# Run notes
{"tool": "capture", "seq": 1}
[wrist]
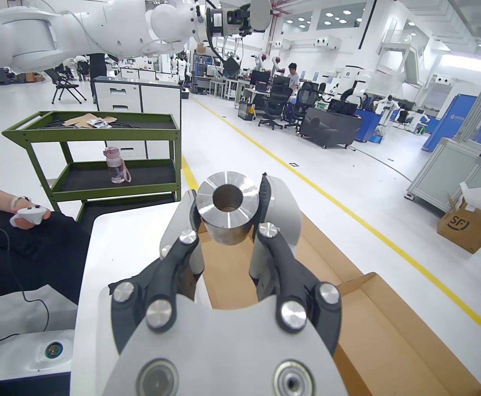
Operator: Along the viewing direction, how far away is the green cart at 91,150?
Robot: 2.04 m
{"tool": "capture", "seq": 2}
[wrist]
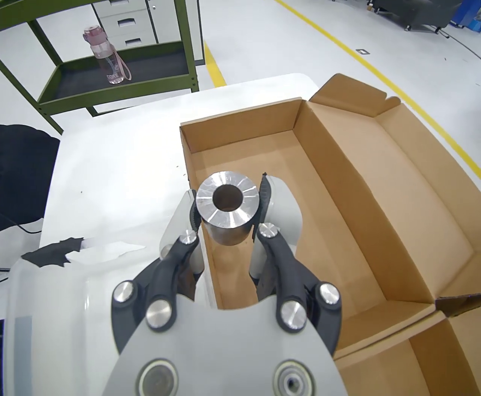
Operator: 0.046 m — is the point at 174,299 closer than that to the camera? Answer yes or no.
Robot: No
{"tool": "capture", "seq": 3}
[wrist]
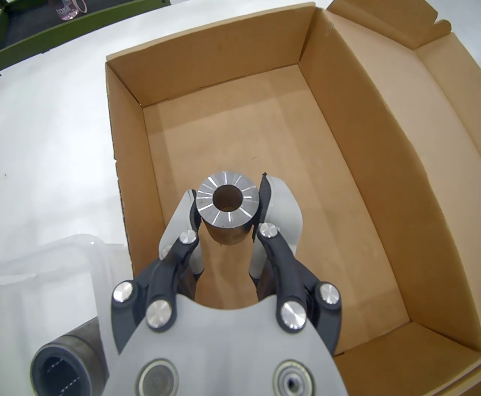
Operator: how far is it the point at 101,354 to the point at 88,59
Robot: 0.35 m
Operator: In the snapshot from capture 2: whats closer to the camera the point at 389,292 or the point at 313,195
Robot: The point at 389,292
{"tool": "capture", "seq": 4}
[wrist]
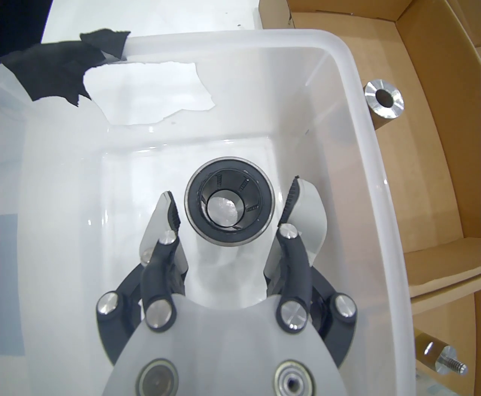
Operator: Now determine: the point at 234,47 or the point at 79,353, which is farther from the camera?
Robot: The point at 79,353
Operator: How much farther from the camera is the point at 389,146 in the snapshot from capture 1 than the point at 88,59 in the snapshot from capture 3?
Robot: 3.77 m
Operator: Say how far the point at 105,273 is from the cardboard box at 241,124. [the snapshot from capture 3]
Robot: 0.18 m
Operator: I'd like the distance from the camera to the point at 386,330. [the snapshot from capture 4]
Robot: 0.08 m
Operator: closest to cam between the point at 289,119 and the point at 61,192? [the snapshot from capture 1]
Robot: The point at 61,192
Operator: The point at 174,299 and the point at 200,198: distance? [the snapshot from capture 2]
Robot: 0.06 m
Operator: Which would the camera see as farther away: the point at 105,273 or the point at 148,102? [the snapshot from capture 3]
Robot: The point at 148,102
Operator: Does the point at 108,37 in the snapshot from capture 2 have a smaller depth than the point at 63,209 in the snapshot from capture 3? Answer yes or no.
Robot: No
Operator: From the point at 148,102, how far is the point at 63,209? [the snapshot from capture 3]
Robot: 0.16 m
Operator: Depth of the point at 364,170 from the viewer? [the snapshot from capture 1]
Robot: 2.69 m
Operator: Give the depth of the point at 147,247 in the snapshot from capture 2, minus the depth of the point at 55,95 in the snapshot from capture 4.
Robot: 0.16 m
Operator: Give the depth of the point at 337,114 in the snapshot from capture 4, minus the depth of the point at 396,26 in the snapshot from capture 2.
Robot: -1.91 m
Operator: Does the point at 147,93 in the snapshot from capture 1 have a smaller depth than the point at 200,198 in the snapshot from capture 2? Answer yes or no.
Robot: No
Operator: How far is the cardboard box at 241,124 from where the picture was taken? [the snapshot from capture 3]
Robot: 0.20 m
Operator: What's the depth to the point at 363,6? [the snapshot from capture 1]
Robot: 4.37 m
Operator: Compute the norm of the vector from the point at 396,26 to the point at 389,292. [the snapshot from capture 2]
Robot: 3.40 m
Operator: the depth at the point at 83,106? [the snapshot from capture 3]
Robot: 0.22 m
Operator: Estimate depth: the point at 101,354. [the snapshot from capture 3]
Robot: 0.11 m
